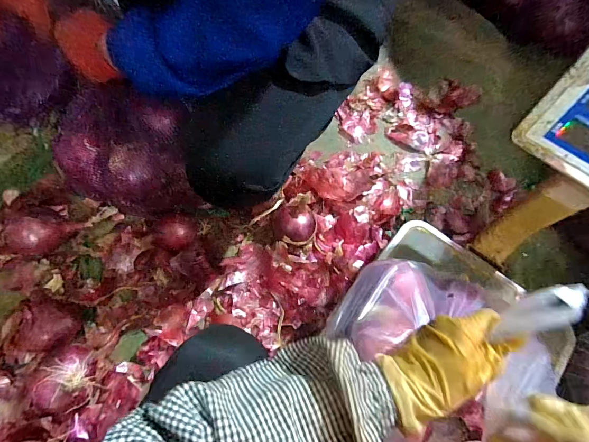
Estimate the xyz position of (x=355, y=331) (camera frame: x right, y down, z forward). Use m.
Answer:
(0.067, 0.122, 0.355)

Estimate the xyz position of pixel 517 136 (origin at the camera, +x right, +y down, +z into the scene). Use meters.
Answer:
(0.256, -0.097, 0.368)

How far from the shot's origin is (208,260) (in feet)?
2.016

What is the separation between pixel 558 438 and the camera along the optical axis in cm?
16.8

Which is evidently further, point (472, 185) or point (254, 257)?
point (472, 185)

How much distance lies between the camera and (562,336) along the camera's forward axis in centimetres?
48.2

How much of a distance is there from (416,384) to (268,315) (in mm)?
357

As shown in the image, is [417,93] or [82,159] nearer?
[82,159]

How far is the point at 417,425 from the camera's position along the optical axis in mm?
248

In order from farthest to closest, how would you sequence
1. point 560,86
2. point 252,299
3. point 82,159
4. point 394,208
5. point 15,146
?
point 15,146 → point 394,208 → point 252,299 → point 82,159 → point 560,86

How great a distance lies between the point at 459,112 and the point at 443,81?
0.090m

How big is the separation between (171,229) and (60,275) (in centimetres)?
24.5

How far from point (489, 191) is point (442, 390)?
0.556 metres

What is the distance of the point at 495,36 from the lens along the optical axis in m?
0.800

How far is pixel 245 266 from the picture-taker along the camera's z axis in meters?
0.606

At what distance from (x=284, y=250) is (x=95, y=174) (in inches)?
12.96

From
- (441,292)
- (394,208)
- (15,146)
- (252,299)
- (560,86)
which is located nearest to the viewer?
(560,86)

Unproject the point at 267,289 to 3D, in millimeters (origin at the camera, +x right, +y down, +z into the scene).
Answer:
(-50, 127, 597)

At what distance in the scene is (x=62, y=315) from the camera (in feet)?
1.749

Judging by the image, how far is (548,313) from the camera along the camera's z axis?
9.61 inches

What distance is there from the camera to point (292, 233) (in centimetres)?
57.4

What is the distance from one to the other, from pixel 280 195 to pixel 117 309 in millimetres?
367

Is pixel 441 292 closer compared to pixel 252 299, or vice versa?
pixel 441 292
